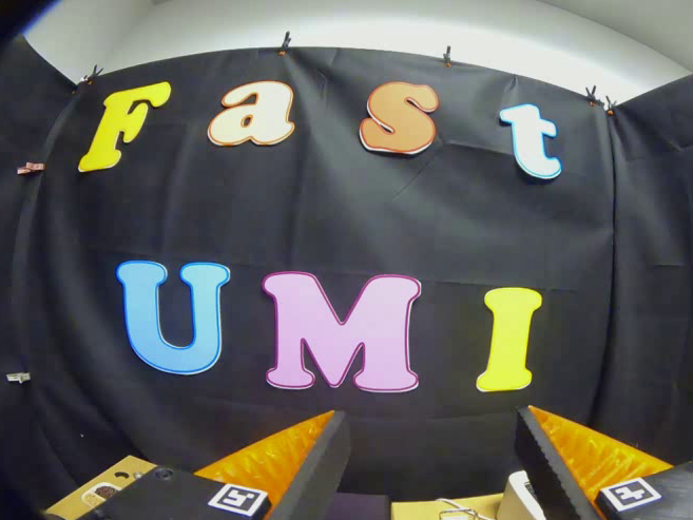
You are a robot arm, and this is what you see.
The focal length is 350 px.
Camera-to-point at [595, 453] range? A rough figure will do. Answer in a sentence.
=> It's roughly 7 centimeters from the lens.
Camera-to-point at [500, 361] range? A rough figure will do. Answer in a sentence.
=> It's roughly 74 centimeters from the lens.
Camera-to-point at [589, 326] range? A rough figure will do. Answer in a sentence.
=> It's roughly 75 centimeters from the lens.
